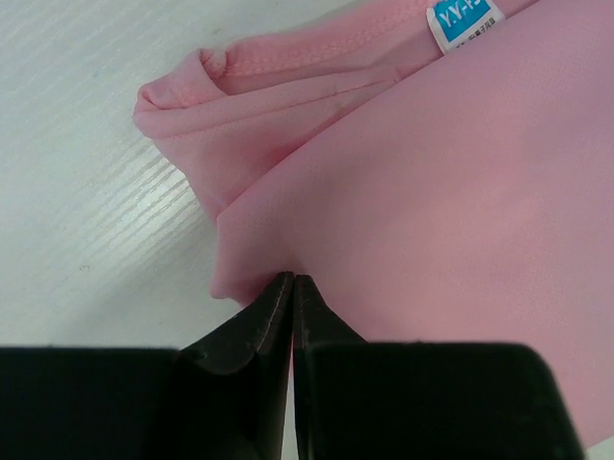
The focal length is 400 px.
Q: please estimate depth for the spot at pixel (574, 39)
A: 13.6 centimeters
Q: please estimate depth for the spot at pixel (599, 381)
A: 17.1 centimeters
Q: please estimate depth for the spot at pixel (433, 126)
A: 13.9 centimeters
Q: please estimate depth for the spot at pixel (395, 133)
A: 13.8 centimeters
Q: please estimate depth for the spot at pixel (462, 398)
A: 3.1 centimeters
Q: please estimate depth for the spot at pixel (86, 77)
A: 13.9 centimeters
